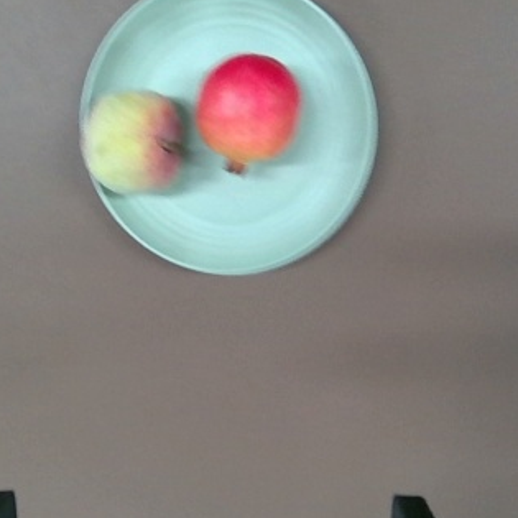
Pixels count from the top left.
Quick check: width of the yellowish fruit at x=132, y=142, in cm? approx. 7.7 centimeters
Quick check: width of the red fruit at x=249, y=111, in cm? approx. 7.7 centimeters
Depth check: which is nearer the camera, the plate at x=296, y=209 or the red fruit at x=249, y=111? the red fruit
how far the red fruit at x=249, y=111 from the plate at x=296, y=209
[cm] approx. 10.6 centimeters
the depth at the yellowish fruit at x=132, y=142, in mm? approx. 474 millimeters
